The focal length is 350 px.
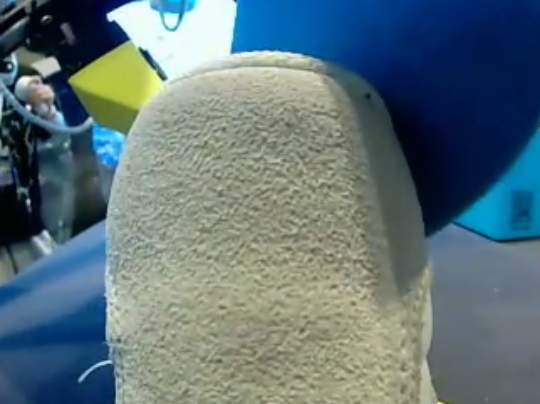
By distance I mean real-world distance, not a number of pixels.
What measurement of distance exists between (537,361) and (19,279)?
0.557 m

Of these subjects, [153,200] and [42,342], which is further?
[42,342]

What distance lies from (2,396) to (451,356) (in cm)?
27.2

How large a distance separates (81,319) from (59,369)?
0.079 m

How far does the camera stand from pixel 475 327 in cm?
18.7

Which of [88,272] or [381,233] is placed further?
[88,272]

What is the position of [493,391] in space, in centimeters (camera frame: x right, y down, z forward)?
(10.9, 8.6, 12.6)

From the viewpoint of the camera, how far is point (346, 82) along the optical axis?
6.6cm

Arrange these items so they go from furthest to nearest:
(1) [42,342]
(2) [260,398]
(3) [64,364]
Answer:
(1) [42,342] → (3) [64,364] → (2) [260,398]

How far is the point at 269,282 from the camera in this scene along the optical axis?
5.4cm

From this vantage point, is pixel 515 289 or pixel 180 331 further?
pixel 515 289

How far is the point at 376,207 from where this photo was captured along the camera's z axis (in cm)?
5.9

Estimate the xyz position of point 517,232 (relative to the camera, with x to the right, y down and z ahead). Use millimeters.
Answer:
(297, 23, 351)

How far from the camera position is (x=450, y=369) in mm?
151

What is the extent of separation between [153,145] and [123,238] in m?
0.019

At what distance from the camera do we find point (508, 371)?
13.8 centimetres

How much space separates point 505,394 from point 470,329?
0.067m

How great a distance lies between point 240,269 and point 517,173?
0.412m

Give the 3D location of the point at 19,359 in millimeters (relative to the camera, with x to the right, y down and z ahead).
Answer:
(-185, 103, 190)

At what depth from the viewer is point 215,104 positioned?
63 millimetres

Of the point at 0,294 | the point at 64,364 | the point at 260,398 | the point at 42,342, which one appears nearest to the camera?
the point at 260,398

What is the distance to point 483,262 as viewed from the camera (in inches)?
11.66

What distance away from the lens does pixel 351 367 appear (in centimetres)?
5.0
